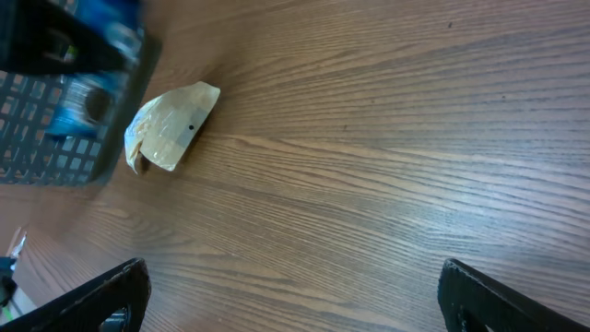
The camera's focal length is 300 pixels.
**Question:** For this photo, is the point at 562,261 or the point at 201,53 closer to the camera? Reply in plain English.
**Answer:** Of the point at 562,261 and the point at 201,53, nearest the camera position is the point at 562,261.

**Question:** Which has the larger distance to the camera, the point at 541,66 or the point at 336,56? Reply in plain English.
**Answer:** Between the point at 541,66 and the point at 336,56, the one lying at greater depth is the point at 336,56.

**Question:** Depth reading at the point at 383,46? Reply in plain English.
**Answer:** The point at 383,46 is at a depth of 13.7 in.

